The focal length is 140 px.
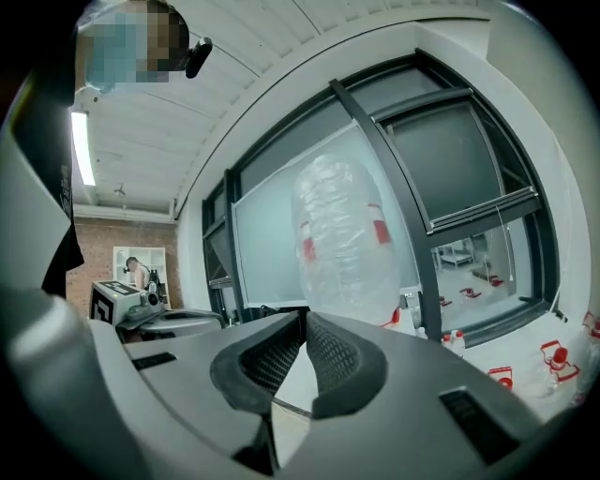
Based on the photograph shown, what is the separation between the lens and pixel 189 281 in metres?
1.920

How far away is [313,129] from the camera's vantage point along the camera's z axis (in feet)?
3.979

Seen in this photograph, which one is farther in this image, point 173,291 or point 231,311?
point 173,291

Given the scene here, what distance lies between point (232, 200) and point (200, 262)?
1.254m

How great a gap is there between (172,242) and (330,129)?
3.784 metres

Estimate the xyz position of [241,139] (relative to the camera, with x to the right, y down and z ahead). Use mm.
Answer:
(-769, -1279, 1483)

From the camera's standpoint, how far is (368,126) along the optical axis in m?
0.771

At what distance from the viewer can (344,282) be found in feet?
0.924

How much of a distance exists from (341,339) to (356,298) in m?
0.228

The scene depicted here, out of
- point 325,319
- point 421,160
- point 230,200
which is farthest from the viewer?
point 230,200

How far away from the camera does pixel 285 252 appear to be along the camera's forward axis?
4.035 ft

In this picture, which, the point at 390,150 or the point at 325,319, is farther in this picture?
the point at 390,150

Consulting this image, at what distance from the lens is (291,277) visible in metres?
1.185

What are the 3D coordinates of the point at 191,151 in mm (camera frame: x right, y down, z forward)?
(-1671, -1345, 1602)

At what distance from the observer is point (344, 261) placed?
0.964ft

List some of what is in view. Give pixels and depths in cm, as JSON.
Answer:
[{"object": "bottle", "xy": [347, 238], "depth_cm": 30.2}]

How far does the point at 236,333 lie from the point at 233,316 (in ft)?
7.365

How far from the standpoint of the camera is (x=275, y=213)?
133.1 cm
